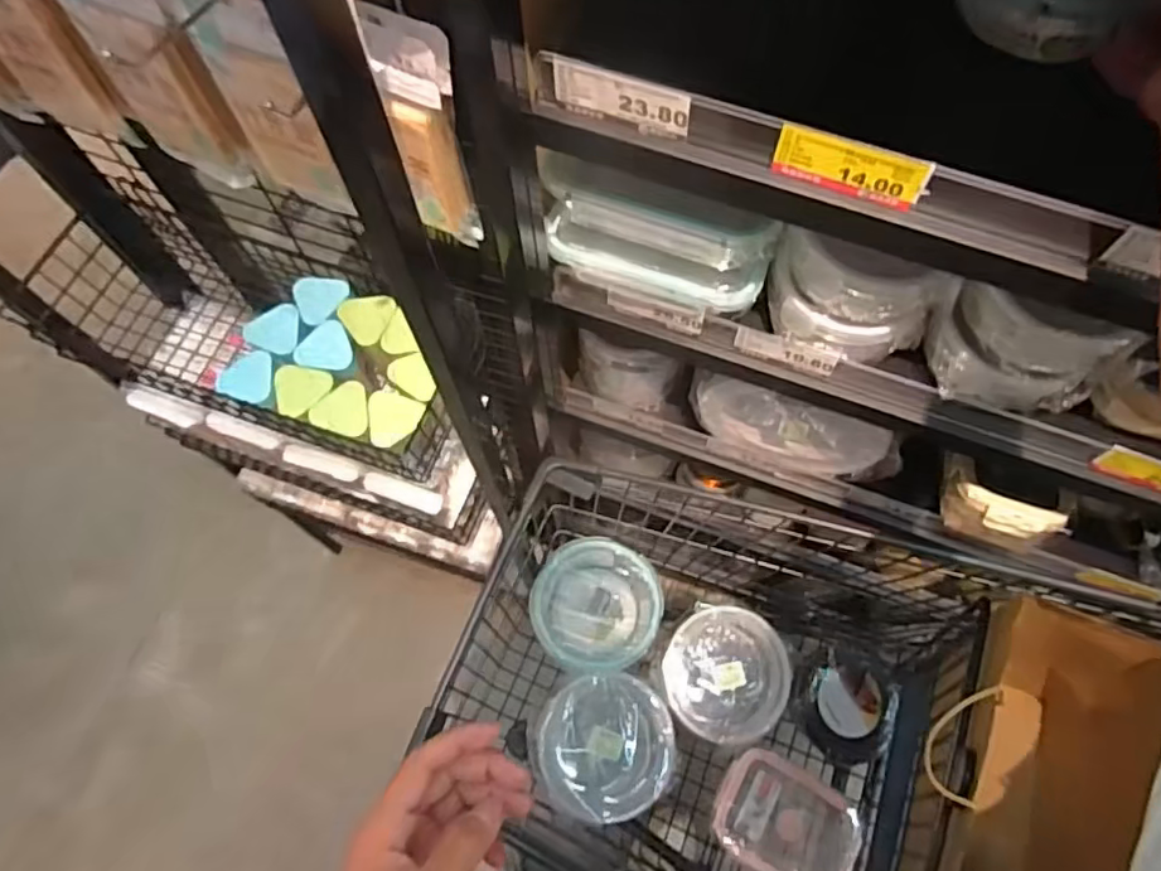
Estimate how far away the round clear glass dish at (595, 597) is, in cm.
98.0
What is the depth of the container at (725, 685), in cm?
95.3
